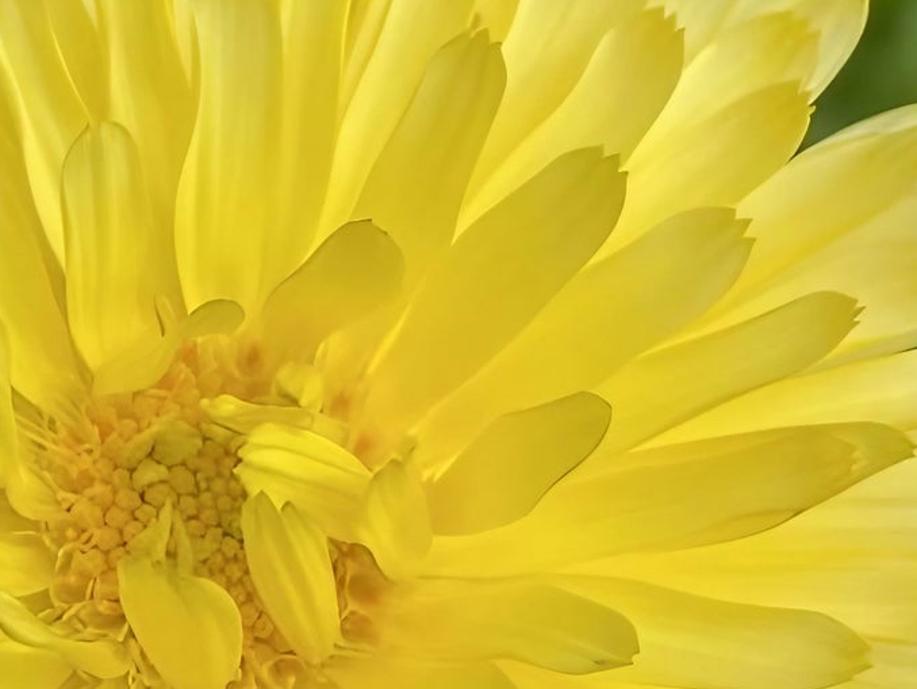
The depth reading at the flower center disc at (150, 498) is 12cm.
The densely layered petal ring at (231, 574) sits 12cm from the camera.
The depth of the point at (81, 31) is 11cm.
